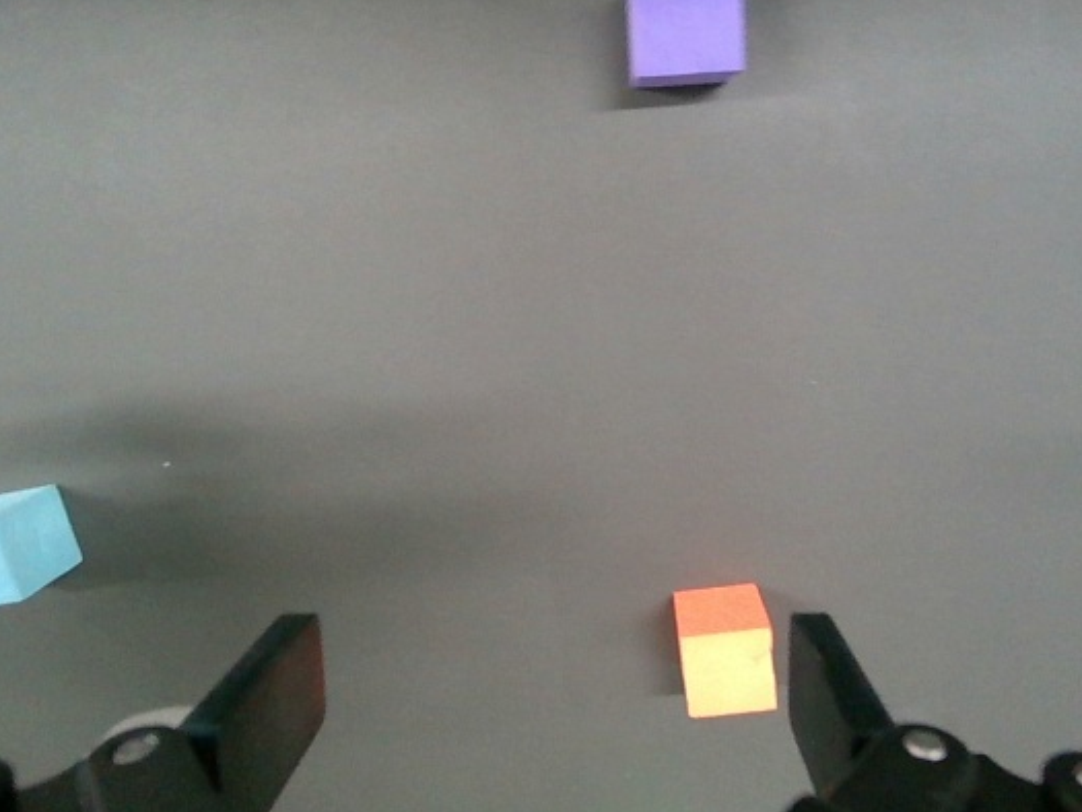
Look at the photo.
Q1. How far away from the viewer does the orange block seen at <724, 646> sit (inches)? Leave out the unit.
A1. 21.1

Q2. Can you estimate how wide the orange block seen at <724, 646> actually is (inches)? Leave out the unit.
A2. 2.5

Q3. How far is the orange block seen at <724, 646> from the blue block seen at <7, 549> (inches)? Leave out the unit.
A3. 19.1

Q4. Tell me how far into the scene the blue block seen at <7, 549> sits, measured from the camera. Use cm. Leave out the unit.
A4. 52.9

